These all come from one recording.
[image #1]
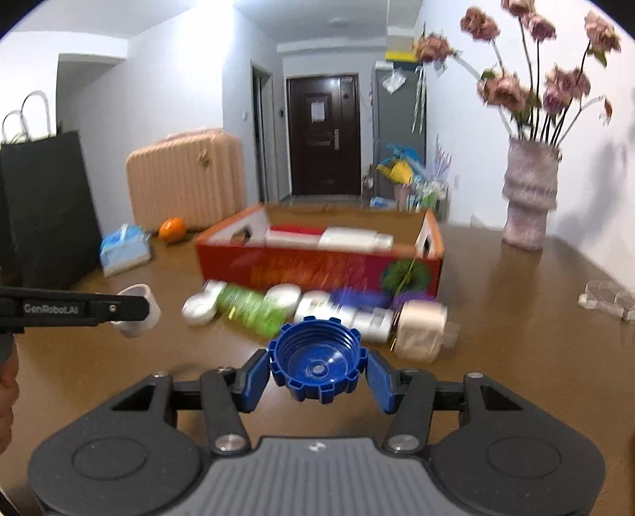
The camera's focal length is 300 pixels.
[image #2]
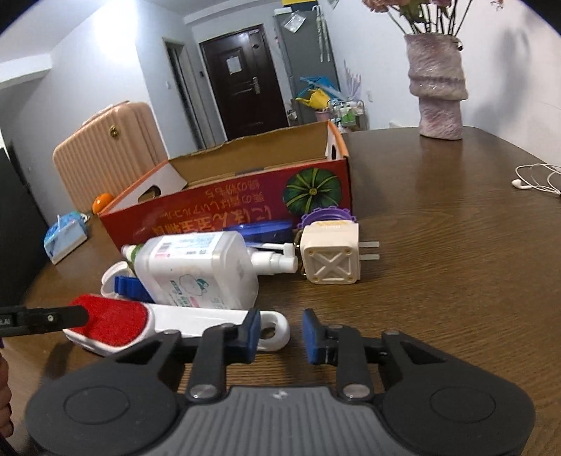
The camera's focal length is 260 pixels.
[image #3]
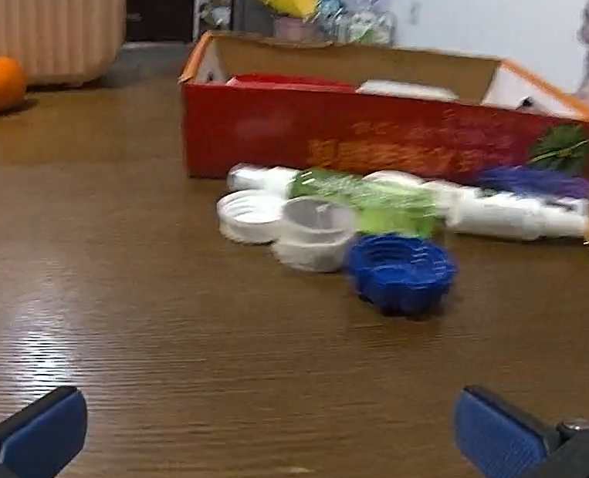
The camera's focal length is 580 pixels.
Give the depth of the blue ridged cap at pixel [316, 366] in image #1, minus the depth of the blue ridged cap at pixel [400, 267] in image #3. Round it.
-0.15 m
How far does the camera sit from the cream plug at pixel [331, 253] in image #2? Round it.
0.19 m
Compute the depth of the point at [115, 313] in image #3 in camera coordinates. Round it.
0.26 m
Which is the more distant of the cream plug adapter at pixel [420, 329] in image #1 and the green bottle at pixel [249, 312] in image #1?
The green bottle
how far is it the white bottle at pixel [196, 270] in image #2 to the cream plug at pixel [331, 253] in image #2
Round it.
0.09 m
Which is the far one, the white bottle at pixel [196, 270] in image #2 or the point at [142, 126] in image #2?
The point at [142, 126] in image #2
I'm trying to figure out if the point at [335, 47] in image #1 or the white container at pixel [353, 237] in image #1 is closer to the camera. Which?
The white container at pixel [353, 237] in image #1
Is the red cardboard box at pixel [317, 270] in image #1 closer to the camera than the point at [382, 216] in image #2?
No
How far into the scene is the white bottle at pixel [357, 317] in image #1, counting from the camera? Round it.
0.29 m
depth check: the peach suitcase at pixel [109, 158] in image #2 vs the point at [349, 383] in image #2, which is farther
The peach suitcase at pixel [109, 158] in image #2
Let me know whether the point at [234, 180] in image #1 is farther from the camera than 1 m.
No
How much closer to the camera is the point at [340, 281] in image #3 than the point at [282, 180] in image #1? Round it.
4.11 m
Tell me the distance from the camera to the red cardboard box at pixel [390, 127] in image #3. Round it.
0.39 m
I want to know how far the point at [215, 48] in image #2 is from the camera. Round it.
3.42 m
